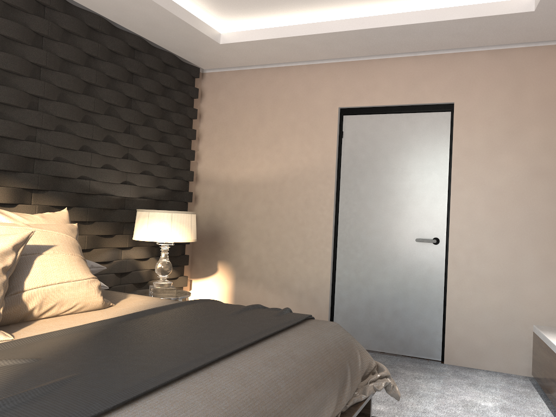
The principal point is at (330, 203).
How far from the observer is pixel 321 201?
13.9 feet

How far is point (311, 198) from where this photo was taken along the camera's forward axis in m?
4.27

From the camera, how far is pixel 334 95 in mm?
4244

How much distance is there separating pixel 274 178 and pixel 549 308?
8.29 ft

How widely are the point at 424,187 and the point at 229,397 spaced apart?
2.86m

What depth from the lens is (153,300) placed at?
100 inches

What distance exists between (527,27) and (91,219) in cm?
339

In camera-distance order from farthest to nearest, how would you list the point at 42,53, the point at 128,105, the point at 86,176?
the point at 128,105 → the point at 86,176 → the point at 42,53

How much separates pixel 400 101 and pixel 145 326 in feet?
9.33

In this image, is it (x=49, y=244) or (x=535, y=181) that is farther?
(x=535, y=181)

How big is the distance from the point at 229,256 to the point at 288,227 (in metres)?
0.68

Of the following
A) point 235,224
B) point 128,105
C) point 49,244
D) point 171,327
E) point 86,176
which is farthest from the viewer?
point 235,224

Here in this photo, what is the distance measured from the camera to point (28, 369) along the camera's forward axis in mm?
1350

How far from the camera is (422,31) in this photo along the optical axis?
137 inches

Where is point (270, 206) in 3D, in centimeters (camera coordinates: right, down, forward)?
(-56, 3, 443)

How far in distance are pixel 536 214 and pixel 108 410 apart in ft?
10.6

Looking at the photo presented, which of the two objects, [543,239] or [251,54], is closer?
[543,239]

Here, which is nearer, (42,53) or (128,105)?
(42,53)

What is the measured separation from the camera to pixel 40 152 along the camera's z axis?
307 centimetres

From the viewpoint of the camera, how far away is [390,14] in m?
3.42

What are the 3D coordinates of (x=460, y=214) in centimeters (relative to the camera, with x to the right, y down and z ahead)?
(104, 8, 380)

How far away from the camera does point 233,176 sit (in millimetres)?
4586

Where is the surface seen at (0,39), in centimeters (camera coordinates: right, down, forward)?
(-195, -97, 282)
